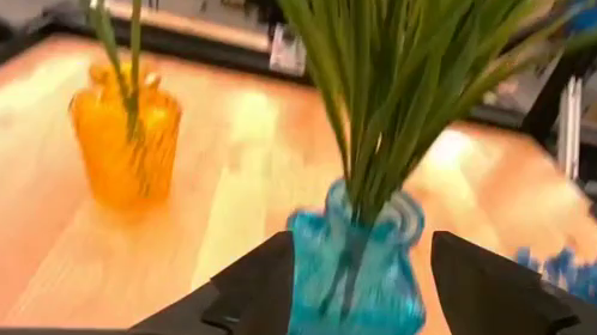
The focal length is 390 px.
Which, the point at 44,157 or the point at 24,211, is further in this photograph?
the point at 44,157

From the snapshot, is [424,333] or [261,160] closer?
[424,333]

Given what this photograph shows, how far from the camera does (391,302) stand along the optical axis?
177mm

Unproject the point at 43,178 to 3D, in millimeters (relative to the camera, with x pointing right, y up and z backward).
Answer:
(-203, -10, -325)

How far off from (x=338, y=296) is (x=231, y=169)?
23.3 cm

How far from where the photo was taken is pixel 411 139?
141 mm

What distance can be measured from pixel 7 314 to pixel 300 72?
444mm

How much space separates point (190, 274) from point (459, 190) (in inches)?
12.51

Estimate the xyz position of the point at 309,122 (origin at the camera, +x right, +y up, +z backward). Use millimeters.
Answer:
(16, 57, -500)

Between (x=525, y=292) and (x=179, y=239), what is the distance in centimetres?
27.2

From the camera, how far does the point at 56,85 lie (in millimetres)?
444

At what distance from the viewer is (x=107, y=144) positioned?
0.288 metres

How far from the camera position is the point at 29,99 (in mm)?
412

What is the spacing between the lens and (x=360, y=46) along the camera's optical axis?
129mm

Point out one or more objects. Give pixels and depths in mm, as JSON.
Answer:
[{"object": "orange vase", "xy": [124, 142], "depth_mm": 289}, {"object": "blue vase", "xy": [350, 286], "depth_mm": 176}]

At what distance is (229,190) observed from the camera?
1.181ft

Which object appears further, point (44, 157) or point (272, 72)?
point (272, 72)

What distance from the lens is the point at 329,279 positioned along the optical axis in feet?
0.585
